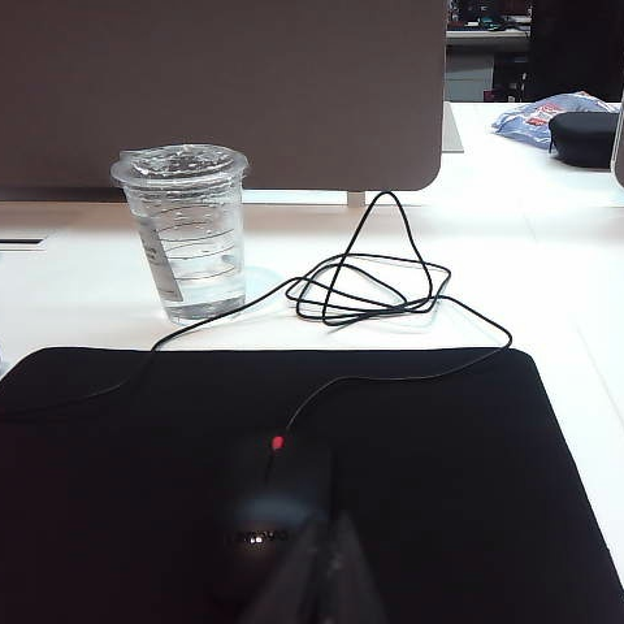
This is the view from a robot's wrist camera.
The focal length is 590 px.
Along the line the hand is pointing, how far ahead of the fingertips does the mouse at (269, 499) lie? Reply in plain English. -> 4.7 inches.
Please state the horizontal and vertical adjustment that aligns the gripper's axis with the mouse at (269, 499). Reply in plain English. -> In the tool frame, pointing the fingers straight at the mouse at (269, 499) calls for a shift of 1.8 inches to the left and 5.1 inches down.
